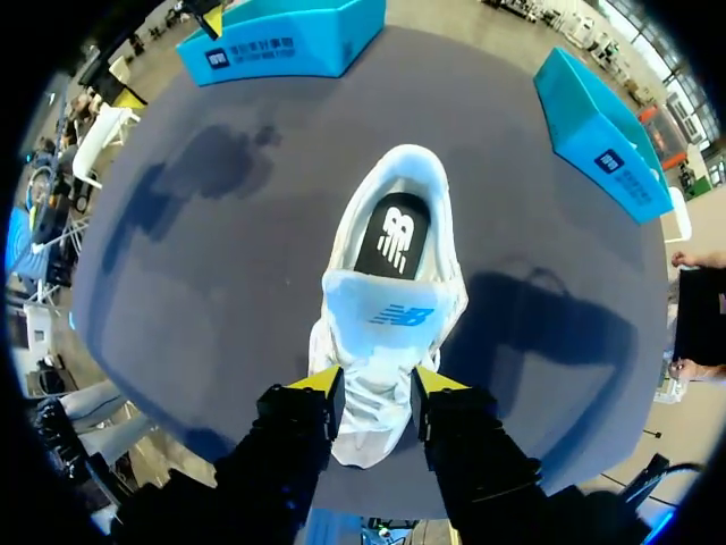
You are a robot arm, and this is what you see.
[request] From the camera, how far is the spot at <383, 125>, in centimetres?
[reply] 28 cm
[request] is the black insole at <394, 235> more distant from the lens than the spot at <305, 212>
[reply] No
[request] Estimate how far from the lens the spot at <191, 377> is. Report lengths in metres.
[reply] 0.22 m
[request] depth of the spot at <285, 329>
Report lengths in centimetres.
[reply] 24 cm
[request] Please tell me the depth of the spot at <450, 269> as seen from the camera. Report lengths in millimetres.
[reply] 169 mm
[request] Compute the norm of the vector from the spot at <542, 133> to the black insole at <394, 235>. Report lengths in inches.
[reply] 16 in
